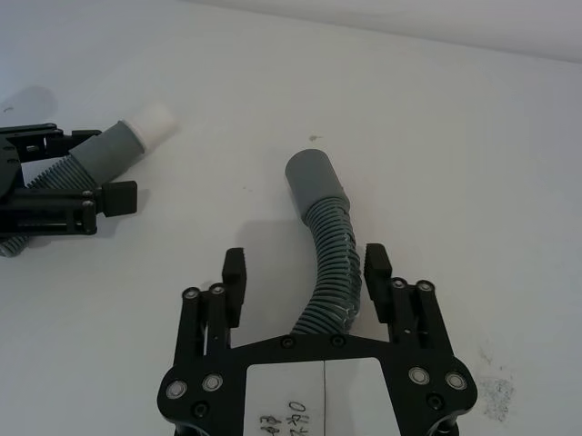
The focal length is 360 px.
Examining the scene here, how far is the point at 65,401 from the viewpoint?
6.03 inches

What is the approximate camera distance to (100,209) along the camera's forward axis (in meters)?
0.185

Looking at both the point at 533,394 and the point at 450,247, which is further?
the point at 450,247

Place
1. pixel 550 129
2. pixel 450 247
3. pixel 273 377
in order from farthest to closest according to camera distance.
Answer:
pixel 550 129
pixel 450 247
pixel 273 377

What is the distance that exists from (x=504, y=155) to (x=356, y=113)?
9.6 centimetres

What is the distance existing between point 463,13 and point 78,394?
0.361m

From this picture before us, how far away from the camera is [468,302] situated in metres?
0.169

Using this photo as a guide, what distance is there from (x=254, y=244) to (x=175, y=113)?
12.3 cm

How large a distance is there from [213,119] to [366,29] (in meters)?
0.176

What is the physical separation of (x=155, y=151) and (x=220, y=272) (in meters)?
0.100

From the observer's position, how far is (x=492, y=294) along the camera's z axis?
17.1cm

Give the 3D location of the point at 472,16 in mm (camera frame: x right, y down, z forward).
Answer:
(145, -163, 286)

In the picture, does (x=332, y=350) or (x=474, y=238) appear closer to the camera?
(x=332, y=350)

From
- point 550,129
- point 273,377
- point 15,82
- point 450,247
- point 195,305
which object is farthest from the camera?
point 15,82

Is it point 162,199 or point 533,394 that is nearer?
point 533,394

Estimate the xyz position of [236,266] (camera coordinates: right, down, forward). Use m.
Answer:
(-0.024, 0.021, 0.156)

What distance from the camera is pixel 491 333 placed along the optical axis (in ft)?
0.528

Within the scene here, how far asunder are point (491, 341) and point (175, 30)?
33.8cm

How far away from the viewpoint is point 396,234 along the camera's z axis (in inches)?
7.49

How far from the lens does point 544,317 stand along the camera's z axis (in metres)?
0.164

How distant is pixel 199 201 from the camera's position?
0.682ft

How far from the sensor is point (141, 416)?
0.149 metres

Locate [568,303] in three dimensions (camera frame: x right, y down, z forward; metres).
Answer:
(0.131, 0.041, 0.167)
